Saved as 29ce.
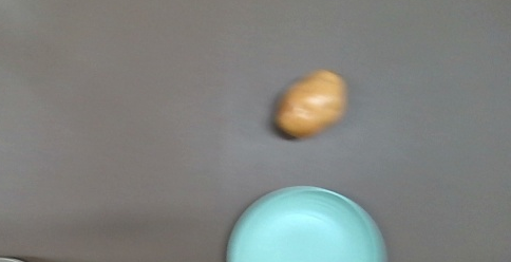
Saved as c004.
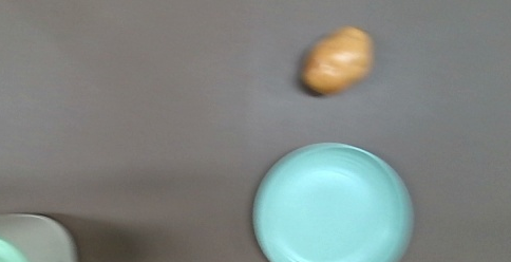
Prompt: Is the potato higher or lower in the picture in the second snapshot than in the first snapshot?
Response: higher

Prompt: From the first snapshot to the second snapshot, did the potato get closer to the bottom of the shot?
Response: no

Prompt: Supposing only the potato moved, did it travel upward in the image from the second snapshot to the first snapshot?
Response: no

